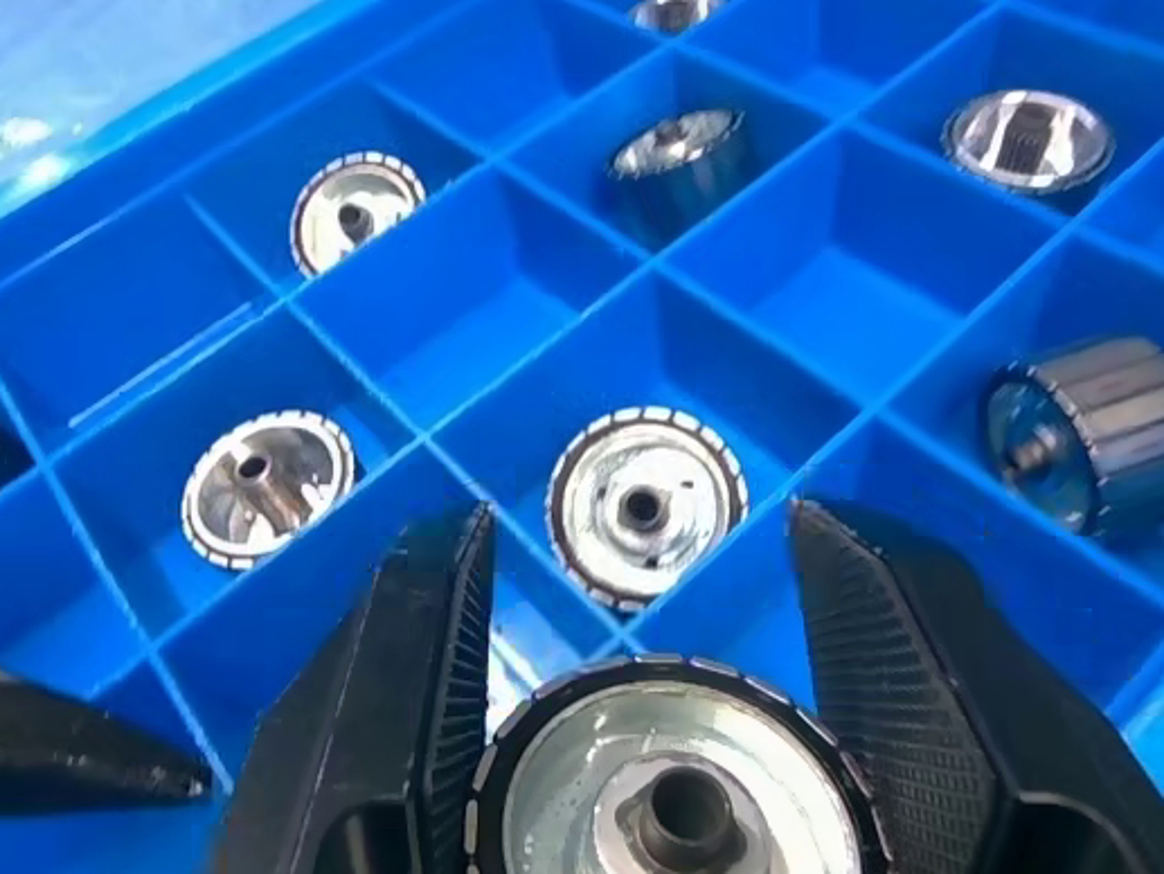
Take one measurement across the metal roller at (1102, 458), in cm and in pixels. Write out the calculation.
Real size ≈ 3.3 cm
Edge pixels: (1073, 350), (1123, 535)
Apparent size = sqrt((1123 - 1073)^2 + (535 - 350)^2) = 192 px
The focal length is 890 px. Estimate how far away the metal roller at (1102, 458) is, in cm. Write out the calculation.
Distance from the camera = focal length * real size / apparent size = 890 * 3.3 / 192 = 15.3 cm
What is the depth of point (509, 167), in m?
0.20
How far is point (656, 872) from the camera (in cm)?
6.9
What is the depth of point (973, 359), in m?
0.17
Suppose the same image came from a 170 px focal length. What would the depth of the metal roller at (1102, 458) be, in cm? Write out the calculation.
Distance from the camera = focal length * real size / apparent size = 170 * 3.3 / 192 = 2.9 cm
